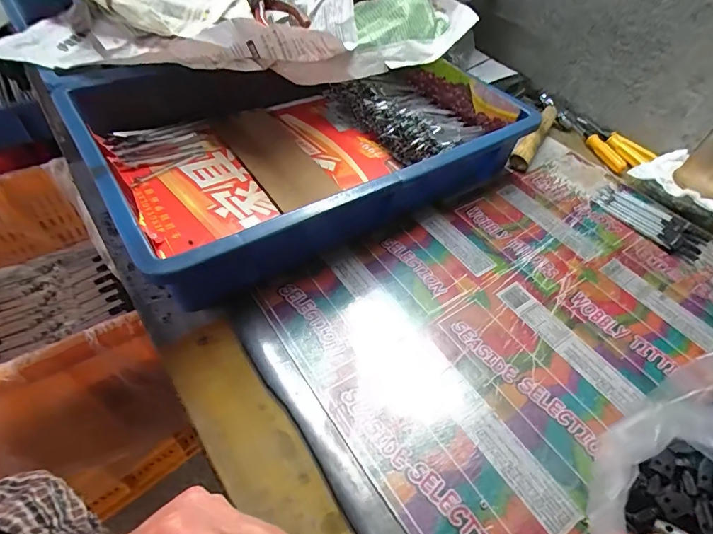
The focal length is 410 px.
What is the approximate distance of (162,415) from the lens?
0.574 meters

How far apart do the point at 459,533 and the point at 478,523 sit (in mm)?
14

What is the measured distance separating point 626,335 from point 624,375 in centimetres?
4.3

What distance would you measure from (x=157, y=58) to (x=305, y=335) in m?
0.337

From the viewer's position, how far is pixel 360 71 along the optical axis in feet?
1.610

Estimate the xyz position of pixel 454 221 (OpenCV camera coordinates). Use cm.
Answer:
(10.4, -4.8, 43.8)

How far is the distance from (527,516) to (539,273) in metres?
0.219

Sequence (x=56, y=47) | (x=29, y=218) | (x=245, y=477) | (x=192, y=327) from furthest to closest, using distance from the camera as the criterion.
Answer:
(x=29, y=218) → (x=56, y=47) → (x=192, y=327) → (x=245, y=477)

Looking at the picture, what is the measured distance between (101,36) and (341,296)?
42.6 cm

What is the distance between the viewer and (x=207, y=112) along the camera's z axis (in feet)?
1.719

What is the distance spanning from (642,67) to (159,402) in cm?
76.6

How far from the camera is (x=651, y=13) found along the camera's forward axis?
481mm

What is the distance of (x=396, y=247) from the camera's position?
1.340ft

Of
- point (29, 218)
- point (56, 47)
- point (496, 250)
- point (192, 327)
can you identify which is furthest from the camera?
point (29, 218)

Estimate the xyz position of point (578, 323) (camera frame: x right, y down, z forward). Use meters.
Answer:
(0.198, 0.051, 0.369)

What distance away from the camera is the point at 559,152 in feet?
1.782

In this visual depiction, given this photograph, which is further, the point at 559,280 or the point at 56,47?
the point at 56,47

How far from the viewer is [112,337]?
46.9 centimetres

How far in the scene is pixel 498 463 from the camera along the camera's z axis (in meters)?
0.284

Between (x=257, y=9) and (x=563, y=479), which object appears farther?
(x=257, y=9)

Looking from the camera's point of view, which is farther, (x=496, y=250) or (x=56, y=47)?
(x=56, y=47)

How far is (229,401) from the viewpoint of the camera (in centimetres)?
29.6

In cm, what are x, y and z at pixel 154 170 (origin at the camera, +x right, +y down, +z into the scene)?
(-21.8, -10.4, 44.4)
